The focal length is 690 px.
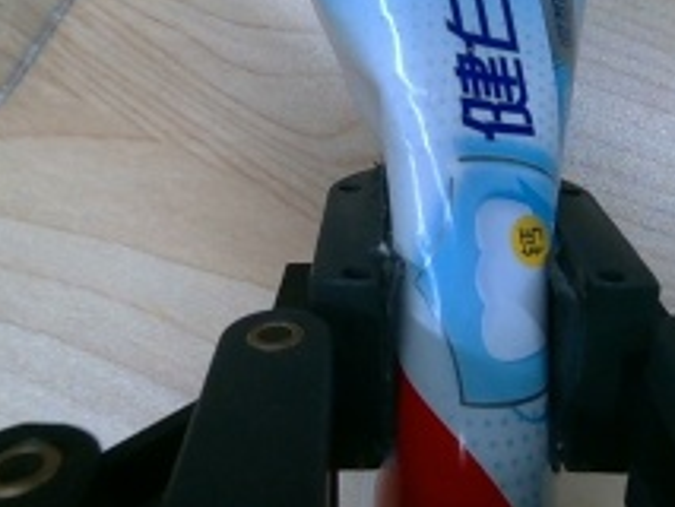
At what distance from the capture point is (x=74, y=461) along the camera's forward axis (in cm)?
6.3

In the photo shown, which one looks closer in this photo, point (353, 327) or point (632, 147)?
point (353, 327)

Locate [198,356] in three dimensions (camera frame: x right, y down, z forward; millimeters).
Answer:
(-27, 20, 140)

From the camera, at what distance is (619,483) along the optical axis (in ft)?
0.41

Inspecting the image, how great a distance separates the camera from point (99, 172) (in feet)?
0.48

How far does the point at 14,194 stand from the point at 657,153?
13.2 cm

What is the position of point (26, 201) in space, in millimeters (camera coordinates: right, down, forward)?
(-64, -11, 149)

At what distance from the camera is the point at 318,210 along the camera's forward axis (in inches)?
5.46

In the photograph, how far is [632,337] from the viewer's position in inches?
2.94

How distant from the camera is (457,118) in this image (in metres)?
0.08

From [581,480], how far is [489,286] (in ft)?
0.22

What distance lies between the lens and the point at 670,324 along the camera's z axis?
0.07m

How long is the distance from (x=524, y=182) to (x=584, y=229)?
1.1 cm

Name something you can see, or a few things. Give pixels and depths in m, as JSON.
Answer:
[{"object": "blue-and-white plastic toothpaste tube", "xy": [464, 33], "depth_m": 0.081}]

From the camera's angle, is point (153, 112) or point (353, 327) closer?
point (353, 327)

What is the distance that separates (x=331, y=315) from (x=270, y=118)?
7.3 centimetres

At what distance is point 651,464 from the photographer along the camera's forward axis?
0.07 meters
